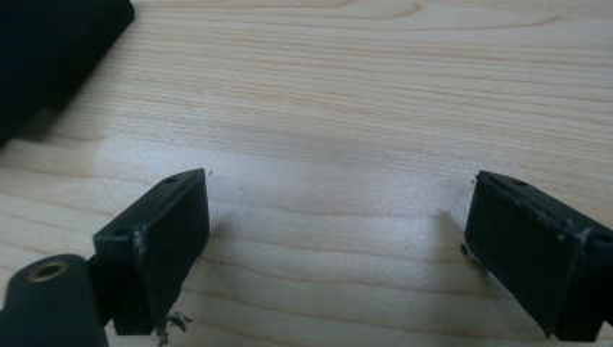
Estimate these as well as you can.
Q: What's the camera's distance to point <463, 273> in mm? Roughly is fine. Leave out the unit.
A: 96
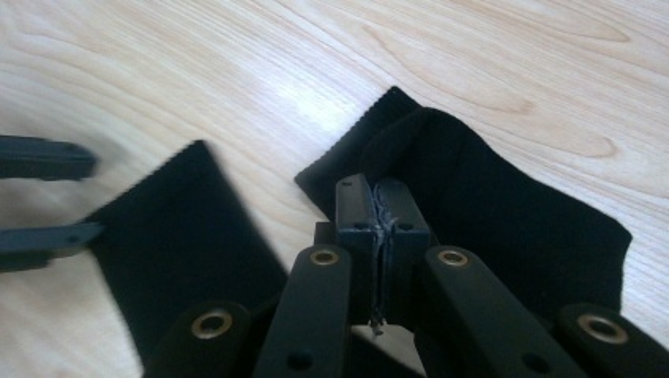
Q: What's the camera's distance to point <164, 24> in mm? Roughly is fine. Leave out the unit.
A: 206
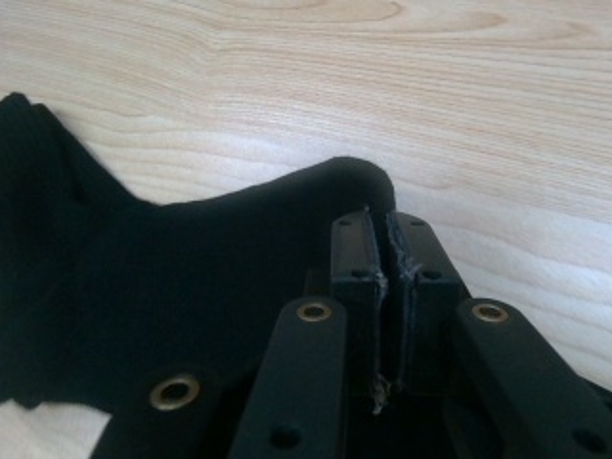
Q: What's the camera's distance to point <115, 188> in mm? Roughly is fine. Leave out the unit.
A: 204
